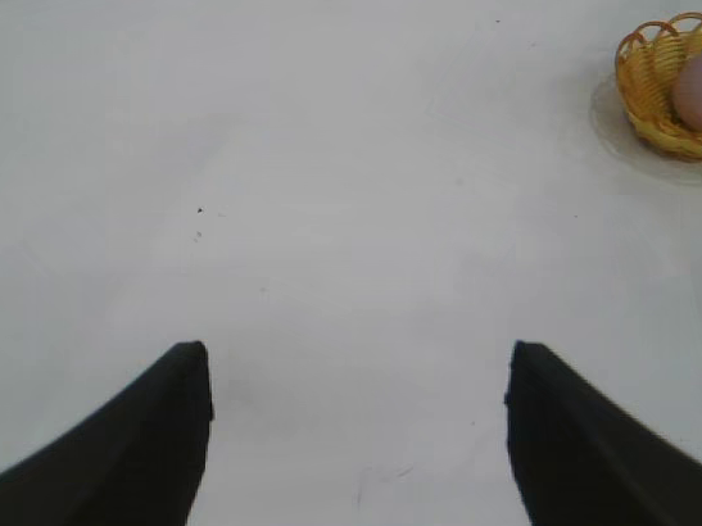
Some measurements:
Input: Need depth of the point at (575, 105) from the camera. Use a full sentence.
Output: The range from the camera to the point at (575, 105) is 47.5 cm.
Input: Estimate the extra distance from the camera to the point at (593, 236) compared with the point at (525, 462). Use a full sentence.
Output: How much farther the point at (593, 236) is than the point at (525, 462) from the camera: 29.9 cm.
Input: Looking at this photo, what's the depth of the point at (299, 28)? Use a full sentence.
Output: The camera is separated from the point at (299, 28) by 52.6 cm.
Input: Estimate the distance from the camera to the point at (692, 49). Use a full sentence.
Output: The camera is separated from the point at (692, 49) by 45.6 cm.
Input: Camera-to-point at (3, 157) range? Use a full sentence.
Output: Relative to the camera, the point at (3, 157) sits at a depth of 45.6 cm.
